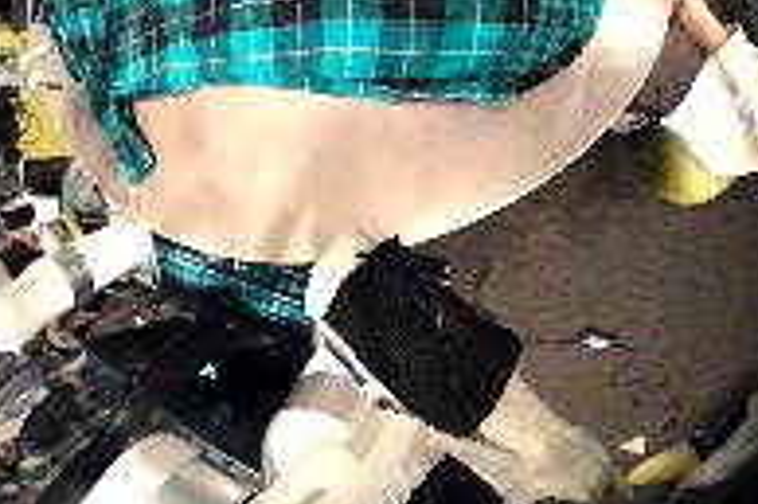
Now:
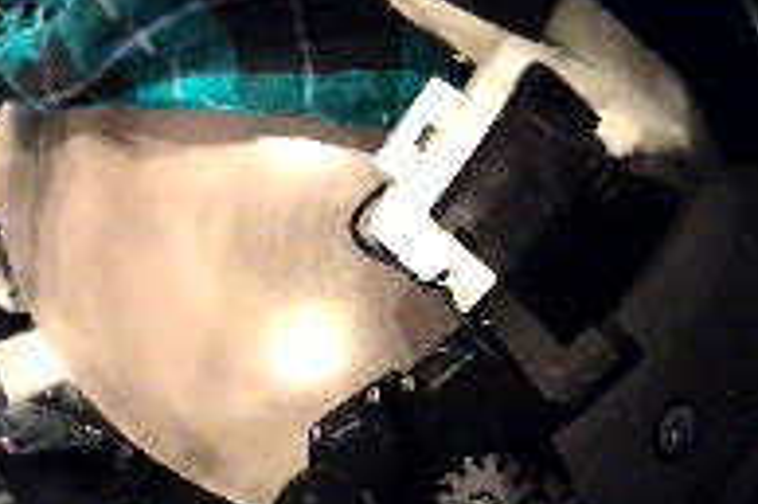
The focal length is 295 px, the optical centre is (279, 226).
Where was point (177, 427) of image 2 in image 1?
[254, 210]
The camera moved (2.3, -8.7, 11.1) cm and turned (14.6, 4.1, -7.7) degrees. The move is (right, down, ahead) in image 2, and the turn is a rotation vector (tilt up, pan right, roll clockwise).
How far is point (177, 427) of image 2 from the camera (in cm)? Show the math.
In image 1: (254, 210)
Lens distortion: too large to triangulate
Depth ~ 17.5 cm
